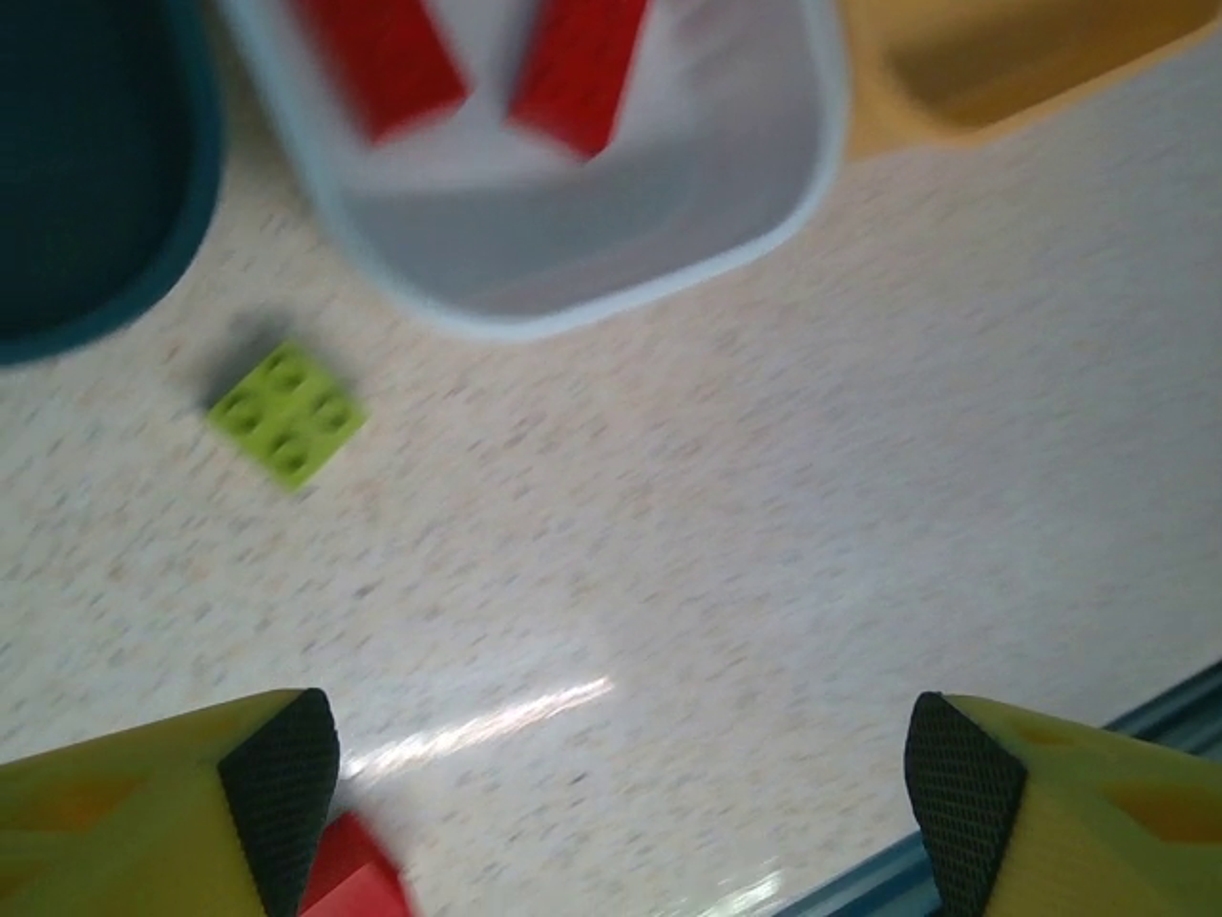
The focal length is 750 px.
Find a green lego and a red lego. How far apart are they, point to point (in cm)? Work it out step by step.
Green lego: at (289, 409), depth ~ 20.8 cm
Red lego: at (354, 885), depth ~ 21.4 cm
Offset in the image plane ~ 13.9 cm
Depth offset = 21.4 - 20.8 = 0.6 cm
Distance = sqrt(offset in the image plane**2 + depth offset**2) = sqrt(13.9**2 + 0.6**2) = 13.9 cm
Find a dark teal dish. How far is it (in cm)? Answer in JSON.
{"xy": [77, 172], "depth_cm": 19.3}
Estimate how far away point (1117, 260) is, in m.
0.40
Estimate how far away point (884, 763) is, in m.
0.35
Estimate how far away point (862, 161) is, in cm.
31.7
